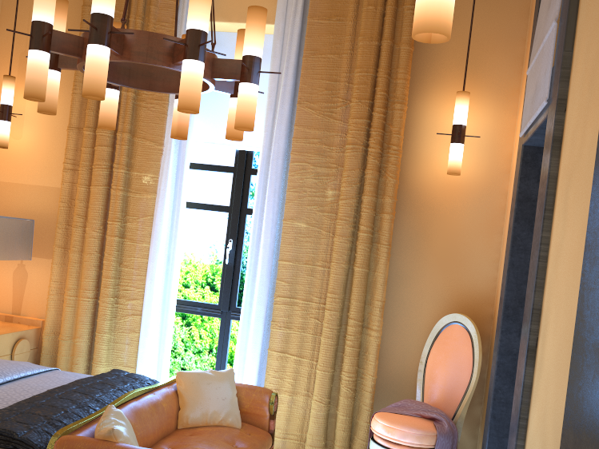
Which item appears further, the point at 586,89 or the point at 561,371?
the point at 586,89

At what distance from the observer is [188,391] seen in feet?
12.9

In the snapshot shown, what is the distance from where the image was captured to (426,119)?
4.86 meters

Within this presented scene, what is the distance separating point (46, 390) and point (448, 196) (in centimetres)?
281

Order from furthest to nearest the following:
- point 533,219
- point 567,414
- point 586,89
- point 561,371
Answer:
point 533,219
point 586,89
point 561,371
point 567,414

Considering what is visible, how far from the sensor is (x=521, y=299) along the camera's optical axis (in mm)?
3920

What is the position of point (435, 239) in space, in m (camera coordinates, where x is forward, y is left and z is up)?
(4.81, -0.92, -0.10)

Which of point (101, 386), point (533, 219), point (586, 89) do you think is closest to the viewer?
point (586, 89)

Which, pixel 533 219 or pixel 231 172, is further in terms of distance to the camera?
pixel 231 172

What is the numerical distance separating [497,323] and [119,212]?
2673mm

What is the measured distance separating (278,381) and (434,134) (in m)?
1.99

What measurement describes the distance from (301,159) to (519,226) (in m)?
1.56

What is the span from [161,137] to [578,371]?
14.0 ft

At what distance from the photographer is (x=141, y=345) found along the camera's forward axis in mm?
4980

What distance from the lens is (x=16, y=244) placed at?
491 cm

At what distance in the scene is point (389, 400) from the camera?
482 centimetres

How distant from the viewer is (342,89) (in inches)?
190

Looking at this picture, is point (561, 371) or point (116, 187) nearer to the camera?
point (561, 371)

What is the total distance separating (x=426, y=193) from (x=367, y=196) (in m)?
0.44

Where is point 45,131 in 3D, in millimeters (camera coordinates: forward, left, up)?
(5368, 1934, 708)

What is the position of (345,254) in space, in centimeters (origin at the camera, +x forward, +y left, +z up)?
(469, -30, -20)

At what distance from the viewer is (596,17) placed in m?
2.52

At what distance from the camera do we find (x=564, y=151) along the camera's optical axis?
2.83 meters
